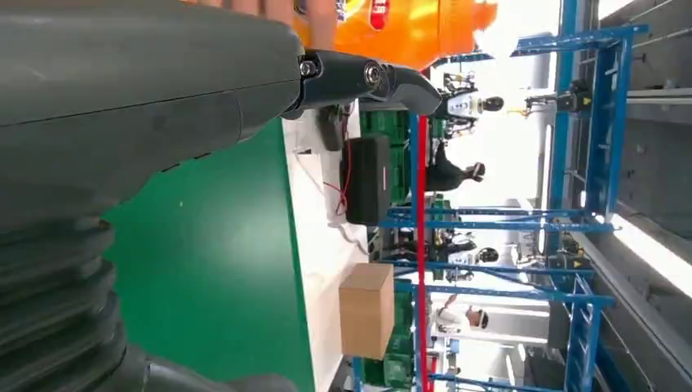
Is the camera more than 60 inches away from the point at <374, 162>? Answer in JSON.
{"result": false}
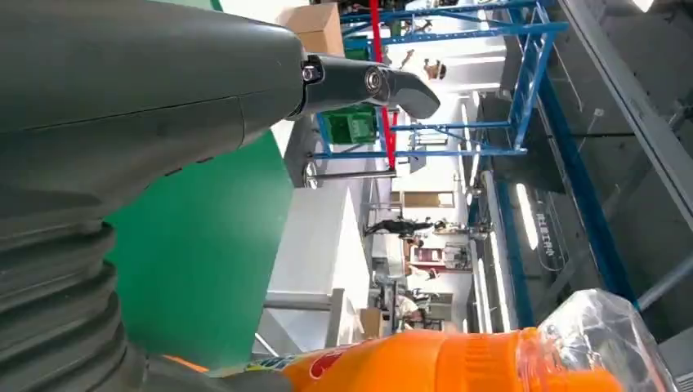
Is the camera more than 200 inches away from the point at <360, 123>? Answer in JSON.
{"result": false}
